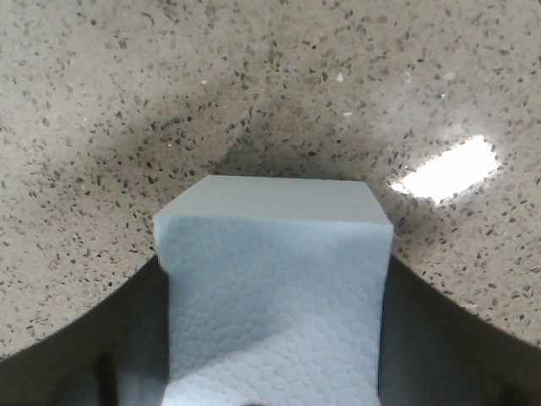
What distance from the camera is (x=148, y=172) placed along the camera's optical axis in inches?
6.44

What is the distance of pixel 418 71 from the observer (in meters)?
0.148

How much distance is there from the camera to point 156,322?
3.69 inches

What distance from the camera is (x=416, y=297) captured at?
88mm

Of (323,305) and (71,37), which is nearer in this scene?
(323,305)

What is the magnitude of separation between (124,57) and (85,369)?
0.405 ft

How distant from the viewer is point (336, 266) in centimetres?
9.8

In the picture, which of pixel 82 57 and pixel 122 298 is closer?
pixel 122 298

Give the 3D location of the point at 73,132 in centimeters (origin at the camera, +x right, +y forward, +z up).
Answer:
(-7.8, 16.4, 2.0)

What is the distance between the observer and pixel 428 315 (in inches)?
3.21

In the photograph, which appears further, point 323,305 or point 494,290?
point 494,290

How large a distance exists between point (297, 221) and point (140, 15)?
4.17 inches

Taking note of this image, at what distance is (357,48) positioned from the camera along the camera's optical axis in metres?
0.148

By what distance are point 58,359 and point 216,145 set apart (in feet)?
0.337

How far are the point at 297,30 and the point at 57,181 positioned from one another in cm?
11.1

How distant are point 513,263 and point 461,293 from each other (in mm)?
22

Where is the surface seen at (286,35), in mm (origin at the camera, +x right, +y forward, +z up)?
(5, 150, 54)

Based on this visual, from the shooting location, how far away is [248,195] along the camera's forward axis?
0.121 metres

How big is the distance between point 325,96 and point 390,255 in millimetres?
74

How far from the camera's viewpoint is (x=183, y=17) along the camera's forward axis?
0.153 meters

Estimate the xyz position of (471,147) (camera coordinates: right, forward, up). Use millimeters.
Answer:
(72, 150, 13)
